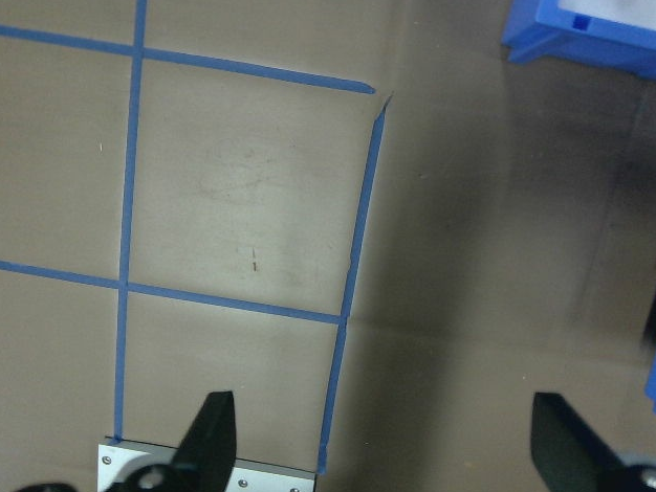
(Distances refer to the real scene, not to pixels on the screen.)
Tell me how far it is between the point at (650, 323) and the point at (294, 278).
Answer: My estimate is 34.1 centimetres.
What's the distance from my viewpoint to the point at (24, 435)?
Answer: Around 53.4 centimetres.
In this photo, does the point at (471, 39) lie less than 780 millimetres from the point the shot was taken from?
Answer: yes
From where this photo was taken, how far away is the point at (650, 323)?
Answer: I'd say 45.5 centimetres.
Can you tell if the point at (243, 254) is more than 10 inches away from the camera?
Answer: yes
